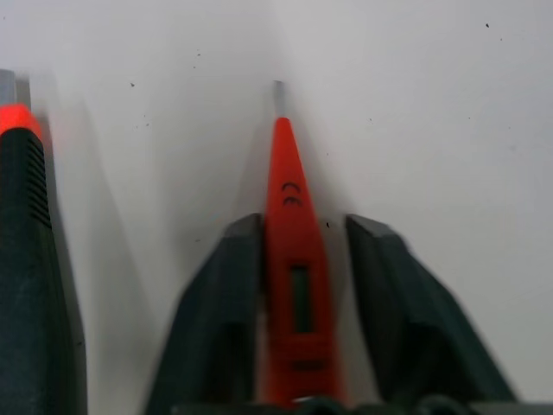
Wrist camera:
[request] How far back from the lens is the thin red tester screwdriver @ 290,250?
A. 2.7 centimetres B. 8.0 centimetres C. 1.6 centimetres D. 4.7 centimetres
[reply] B.
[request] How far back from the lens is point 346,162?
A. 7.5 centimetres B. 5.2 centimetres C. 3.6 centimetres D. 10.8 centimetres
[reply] D.
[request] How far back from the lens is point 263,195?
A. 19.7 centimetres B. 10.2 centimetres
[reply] B.
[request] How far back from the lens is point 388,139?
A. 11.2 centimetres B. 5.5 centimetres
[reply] A.
